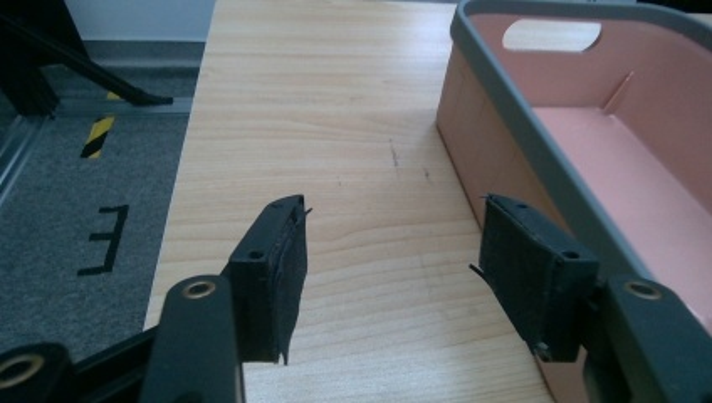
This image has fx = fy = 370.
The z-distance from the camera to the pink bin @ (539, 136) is 6.2 inches.
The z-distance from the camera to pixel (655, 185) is 10.8 inches.
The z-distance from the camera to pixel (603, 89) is 12.6 inches.
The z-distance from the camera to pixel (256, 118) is 11.3 inches.
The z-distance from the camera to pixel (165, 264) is 7.9 inches.
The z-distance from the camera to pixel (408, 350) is 7.2 inches.
